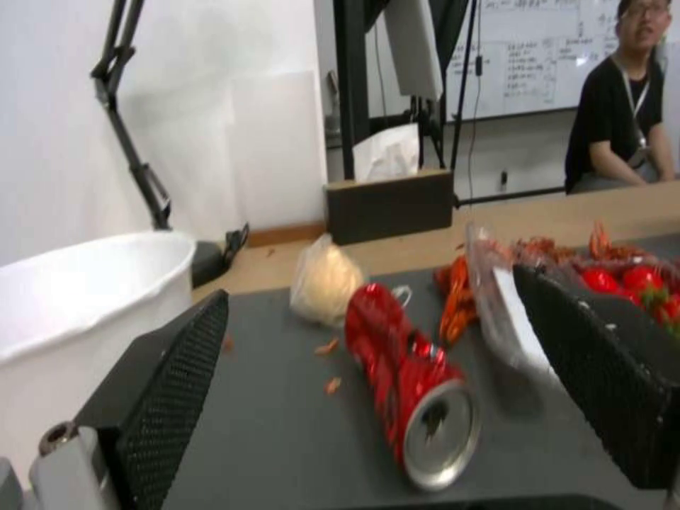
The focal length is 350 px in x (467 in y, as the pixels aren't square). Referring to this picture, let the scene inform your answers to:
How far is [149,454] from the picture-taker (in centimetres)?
7.5
